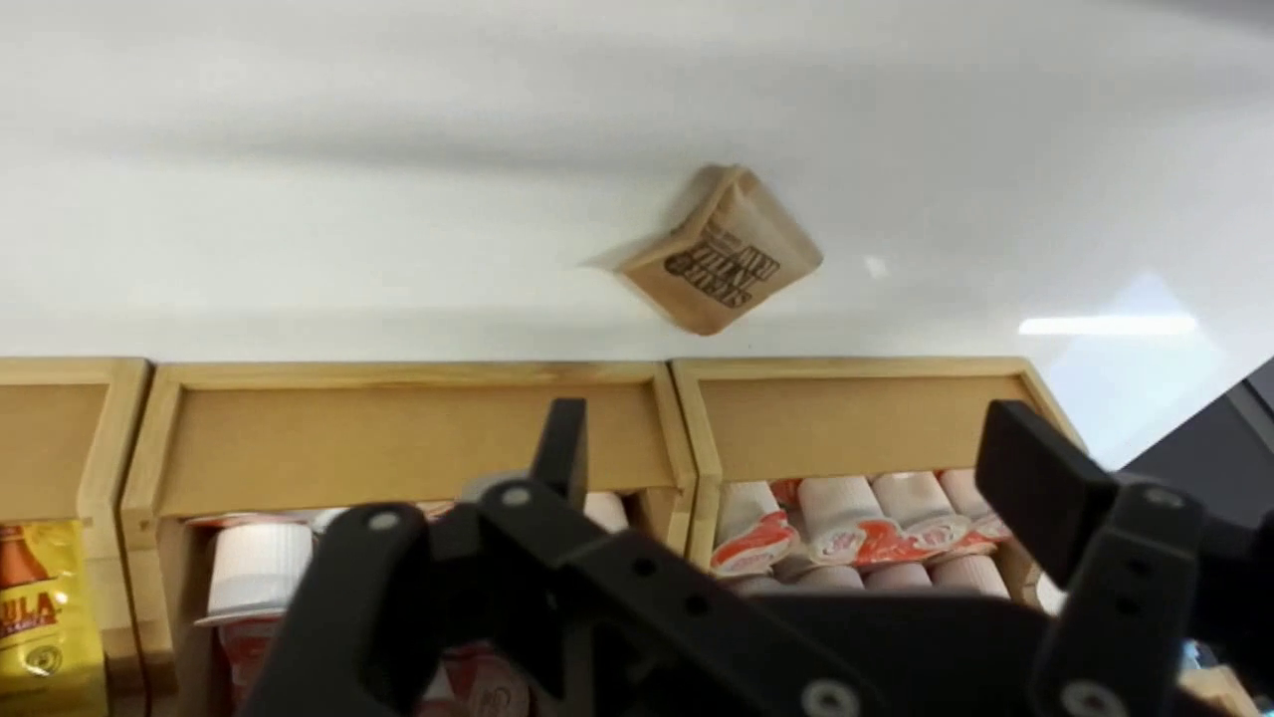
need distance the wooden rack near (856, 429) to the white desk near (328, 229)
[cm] roughly 19.1 centimeters
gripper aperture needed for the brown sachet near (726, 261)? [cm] Roughly 5.0 centimeters.
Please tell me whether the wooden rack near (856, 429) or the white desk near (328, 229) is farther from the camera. The wooden rack lies farther out.
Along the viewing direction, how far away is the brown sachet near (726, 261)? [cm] It's 22.1 centimeters away.
